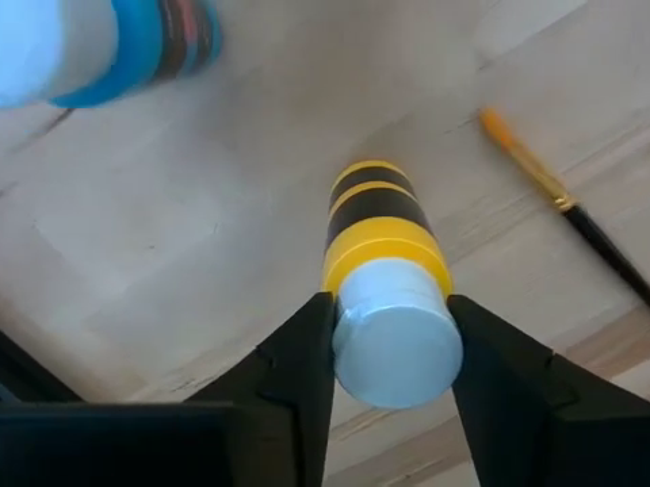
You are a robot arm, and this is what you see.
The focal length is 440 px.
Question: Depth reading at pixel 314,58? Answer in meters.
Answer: 0.161

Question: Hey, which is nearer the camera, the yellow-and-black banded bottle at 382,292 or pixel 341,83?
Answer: yellow-and-black banded bottle at 382,292

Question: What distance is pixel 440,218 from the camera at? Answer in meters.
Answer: 0.187

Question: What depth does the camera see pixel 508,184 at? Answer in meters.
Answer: 0.180

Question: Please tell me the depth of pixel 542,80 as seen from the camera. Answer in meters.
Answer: 0.163

